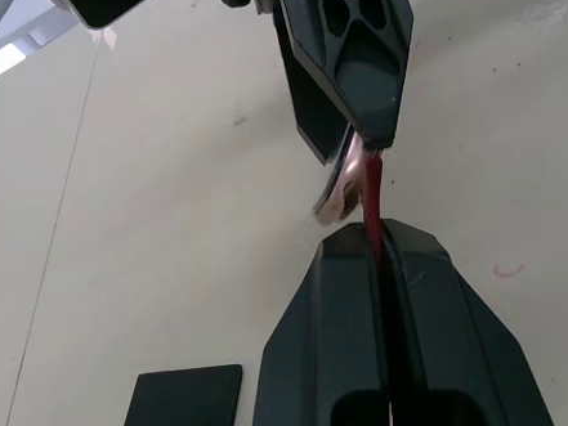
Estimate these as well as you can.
depth reading for the spot at (523, 9):
26.6cm.
distance from camera to the spot at (224, 299):
25.9cm.
the spot at (7, 340)/the spot at (295, 247) farther from lens:
The spot at (7, 340).
the spot at (231, 323) depth (from camera):
24.8cm.
